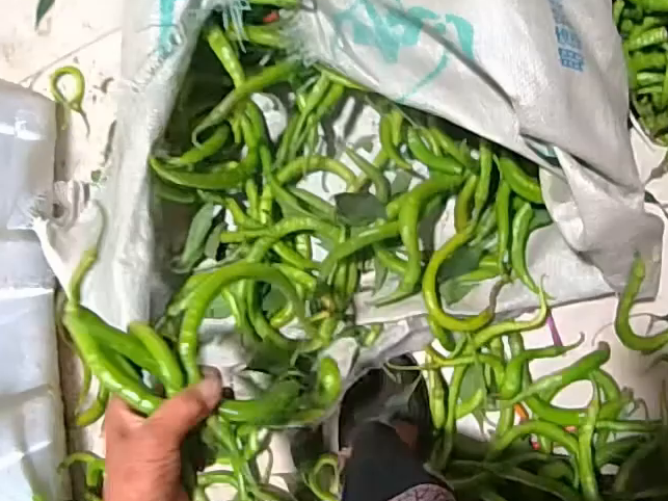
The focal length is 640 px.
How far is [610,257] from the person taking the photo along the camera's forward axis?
0.488 metres

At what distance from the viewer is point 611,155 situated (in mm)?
471

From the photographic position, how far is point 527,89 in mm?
449

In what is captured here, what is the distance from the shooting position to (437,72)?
1.748ft

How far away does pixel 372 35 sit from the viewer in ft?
1.848

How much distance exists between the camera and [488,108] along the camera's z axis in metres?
0.515

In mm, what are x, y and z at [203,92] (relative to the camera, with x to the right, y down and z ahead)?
(-134, -162, 634)

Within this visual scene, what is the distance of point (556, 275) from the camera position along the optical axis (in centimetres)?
58.0

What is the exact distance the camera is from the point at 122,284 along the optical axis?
1.950 feet

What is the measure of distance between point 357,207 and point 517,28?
0.257 metres

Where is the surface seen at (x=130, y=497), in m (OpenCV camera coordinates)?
(-0.131, 0.153, 0.370)

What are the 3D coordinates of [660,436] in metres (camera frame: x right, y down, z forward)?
(0.326, 0.180, 0.559)

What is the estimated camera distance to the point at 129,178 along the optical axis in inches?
22.59
